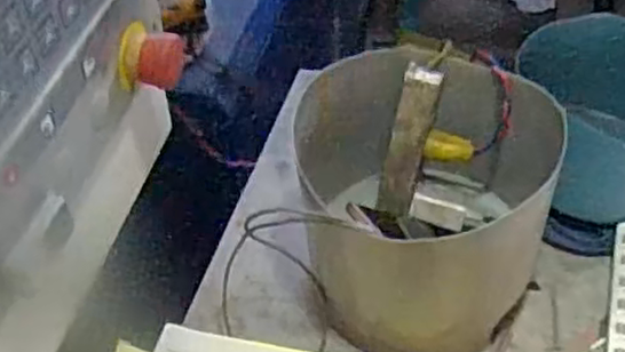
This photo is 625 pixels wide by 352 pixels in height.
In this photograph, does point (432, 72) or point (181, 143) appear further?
point (181, 143)

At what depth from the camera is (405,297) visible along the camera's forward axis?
0.673 m

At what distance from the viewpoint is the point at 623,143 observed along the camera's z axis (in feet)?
2.767

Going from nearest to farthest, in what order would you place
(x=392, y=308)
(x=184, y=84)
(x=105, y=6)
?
(x=105, y=6) < (x=392, y=308) < (x=184, y=84)

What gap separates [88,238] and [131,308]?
194 millimetres

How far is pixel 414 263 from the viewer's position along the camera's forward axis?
2.109ft

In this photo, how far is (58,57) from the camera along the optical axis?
0.488m

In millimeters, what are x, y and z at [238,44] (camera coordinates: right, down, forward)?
(-101, -181, 1115)

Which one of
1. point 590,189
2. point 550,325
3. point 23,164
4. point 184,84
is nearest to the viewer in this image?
point 23,164

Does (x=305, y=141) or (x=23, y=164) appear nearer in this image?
(x=23, y=164)

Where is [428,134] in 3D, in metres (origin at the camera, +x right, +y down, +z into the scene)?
(0.107, -0.038, 0.741)

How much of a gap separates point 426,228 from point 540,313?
0.457 feet

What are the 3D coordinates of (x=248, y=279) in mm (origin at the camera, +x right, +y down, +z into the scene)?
(-62, 102, 804)

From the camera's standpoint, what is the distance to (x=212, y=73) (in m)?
0.979

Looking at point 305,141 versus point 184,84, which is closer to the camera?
point 305,141

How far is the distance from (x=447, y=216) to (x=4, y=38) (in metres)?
0.439

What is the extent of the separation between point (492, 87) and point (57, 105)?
415 millimetres

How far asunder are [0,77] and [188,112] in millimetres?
507

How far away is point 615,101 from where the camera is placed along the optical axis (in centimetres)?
84.8

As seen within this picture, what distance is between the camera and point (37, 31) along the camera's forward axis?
18.17 inches

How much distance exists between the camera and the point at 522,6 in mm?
2105

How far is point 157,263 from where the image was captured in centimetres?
80.6

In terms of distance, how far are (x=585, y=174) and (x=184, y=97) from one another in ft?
1.498
